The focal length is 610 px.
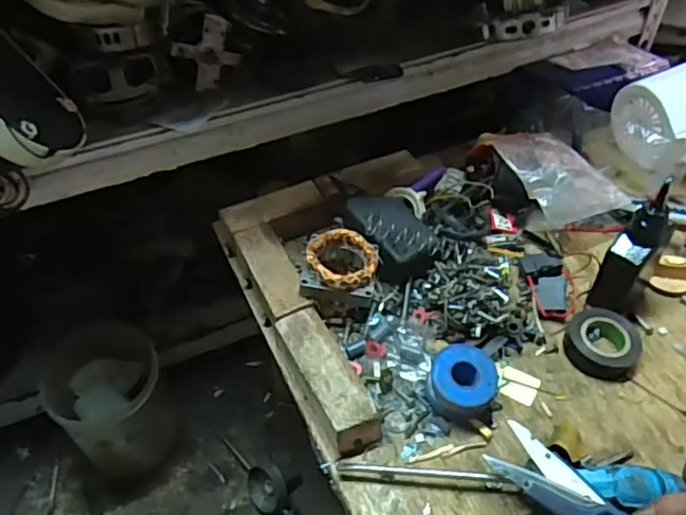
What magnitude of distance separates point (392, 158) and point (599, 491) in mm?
401

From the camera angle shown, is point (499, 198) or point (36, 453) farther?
point (36, 453)

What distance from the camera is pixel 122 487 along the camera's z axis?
80.6 centimetres

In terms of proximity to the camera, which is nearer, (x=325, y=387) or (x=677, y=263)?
(x=325, y=387)

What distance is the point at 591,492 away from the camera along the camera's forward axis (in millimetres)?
431

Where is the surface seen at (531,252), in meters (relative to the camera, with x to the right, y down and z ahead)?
(0.195, -0.005, 0.627)

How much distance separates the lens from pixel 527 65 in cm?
77.9

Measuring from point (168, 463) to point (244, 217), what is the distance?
0.40m

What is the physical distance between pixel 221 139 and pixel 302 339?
0.28 m

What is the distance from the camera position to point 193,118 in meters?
0.65

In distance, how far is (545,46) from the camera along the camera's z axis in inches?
31.11

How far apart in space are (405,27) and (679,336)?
1.469 feet

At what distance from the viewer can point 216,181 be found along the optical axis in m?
0.91

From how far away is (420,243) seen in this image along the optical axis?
575mm

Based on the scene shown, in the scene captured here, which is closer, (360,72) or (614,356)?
(614,356)

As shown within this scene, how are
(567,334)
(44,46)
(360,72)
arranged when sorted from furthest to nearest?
1. (360,72)
2. (44,46)
3. (567,334)

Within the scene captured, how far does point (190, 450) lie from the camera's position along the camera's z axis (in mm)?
831

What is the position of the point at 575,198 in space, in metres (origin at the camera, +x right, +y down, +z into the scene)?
(0.233, -0.059, 0.609)

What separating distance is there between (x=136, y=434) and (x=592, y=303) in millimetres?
541

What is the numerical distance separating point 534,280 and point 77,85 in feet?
1.67

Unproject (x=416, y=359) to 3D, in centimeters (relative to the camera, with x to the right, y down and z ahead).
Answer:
(6.4, 8.9, 53.2)

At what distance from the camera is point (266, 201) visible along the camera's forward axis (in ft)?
2.12

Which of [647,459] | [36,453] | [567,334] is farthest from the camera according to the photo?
[36,453]
